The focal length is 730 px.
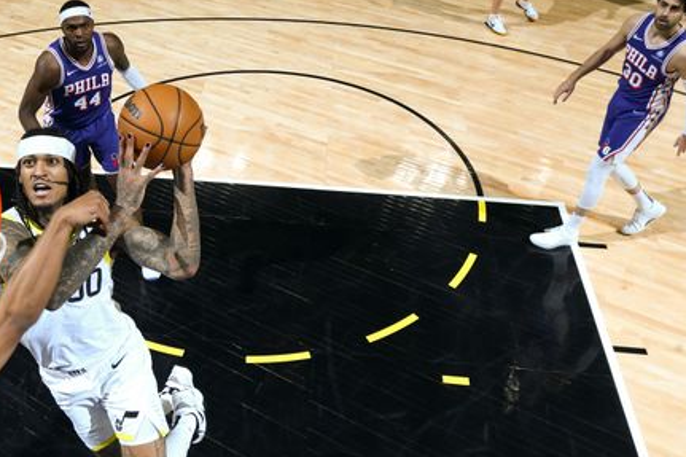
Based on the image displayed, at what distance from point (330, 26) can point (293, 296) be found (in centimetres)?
382

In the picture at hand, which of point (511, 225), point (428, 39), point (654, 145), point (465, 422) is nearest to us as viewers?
point (465, 422)

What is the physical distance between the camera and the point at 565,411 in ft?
12.5

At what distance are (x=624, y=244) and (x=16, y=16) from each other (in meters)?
6.00

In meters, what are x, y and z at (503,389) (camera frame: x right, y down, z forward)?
(0.79, 0.81, 3.89)

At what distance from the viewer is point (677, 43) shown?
402 cm

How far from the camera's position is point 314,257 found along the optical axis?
178 inches

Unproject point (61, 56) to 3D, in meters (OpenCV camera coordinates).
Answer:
(-1.53, -0.93, 3.77)

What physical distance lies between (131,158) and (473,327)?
2.44m

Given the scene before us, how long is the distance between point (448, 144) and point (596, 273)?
1.54m

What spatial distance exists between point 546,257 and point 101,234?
3.11 metres

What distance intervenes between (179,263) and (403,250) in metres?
2.15

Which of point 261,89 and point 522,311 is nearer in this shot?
point 522,311

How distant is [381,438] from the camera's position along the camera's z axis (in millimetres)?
3581

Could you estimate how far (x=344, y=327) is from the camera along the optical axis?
409 cm

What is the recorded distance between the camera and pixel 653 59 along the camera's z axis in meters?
4.10

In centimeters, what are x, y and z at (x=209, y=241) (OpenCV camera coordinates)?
(-85, 8, 456)

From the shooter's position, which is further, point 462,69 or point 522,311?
point 462,69

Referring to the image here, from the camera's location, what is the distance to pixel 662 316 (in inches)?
175

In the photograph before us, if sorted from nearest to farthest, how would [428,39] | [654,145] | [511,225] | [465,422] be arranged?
[465,422] → [511,225] → [654,145] → [428,39]

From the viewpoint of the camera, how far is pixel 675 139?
5961 mm

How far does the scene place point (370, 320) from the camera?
4.14 metres

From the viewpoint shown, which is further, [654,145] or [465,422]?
[654,145]
